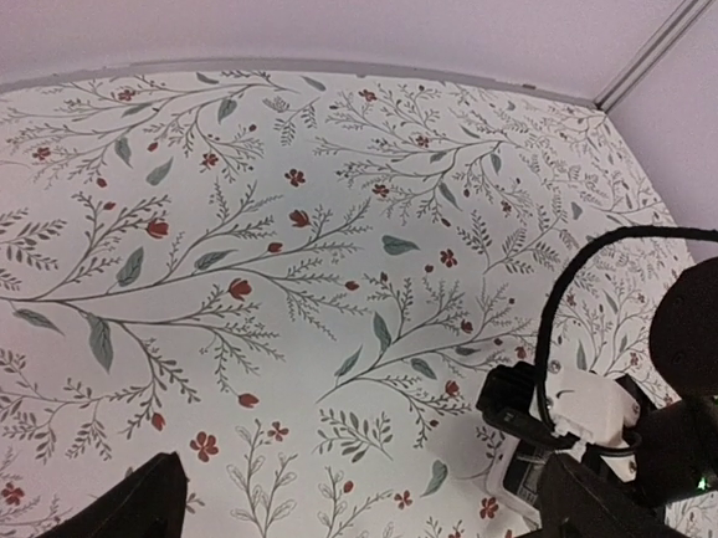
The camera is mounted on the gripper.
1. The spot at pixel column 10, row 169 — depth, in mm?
248mm
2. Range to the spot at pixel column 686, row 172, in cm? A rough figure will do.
57cm
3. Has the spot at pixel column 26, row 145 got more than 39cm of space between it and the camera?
No
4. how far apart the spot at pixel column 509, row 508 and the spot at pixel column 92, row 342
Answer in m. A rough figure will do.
0.31m
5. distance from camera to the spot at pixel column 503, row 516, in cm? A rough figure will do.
26cm
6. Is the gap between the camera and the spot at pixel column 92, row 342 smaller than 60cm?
Yes
